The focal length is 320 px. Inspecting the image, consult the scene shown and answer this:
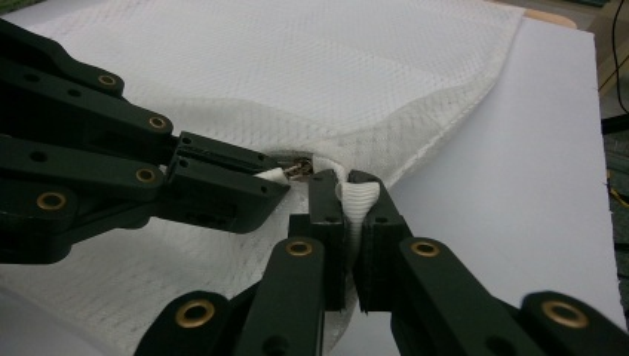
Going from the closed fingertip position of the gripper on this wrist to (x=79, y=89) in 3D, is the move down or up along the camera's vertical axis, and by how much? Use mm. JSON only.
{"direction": "up", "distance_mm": 36}

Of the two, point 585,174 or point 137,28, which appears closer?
point 585,174

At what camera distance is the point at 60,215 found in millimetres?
80

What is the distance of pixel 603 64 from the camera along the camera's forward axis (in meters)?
1.174

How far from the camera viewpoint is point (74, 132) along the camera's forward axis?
0.351 ft

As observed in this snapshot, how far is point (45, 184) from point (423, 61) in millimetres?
287

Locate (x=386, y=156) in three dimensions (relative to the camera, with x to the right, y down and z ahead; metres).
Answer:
(0.036, -0.010, 0.160)

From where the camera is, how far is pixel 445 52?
0.302 meters

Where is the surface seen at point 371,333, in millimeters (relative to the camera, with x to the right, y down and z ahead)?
(26, 69, 142)

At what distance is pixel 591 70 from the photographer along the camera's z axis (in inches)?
11.61

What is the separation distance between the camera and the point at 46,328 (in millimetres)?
139

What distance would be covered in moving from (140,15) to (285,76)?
7.24 inches

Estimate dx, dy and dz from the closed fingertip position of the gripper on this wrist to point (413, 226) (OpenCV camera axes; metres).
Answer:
(0.046, 0.020, 0.066)

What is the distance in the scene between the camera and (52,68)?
4.15 inches

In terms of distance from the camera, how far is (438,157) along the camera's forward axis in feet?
0.700

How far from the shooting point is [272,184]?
115 millimetres

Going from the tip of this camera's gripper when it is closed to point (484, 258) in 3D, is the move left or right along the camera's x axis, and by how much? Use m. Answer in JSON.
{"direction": "right", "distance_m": 0.081}

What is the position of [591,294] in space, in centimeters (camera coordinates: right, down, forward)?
(13.7, 5.8, 15.8)

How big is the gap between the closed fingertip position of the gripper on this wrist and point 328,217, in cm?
3.3

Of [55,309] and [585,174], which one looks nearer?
[55,309]

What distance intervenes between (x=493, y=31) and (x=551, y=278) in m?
0.273

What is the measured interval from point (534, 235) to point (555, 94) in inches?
6.17

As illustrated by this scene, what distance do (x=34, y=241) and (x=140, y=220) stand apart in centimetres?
3.1

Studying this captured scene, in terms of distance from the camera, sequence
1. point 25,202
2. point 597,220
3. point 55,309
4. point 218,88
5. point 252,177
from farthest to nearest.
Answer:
point 218,88 > point 597,220 > point 55,309 > point 252,177 > point 25,202

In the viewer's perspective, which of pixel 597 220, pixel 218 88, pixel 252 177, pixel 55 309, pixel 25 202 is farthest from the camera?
pixel 218 88

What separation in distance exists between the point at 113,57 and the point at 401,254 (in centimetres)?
30.7

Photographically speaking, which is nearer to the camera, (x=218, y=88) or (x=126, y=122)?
(x=126, y=122)
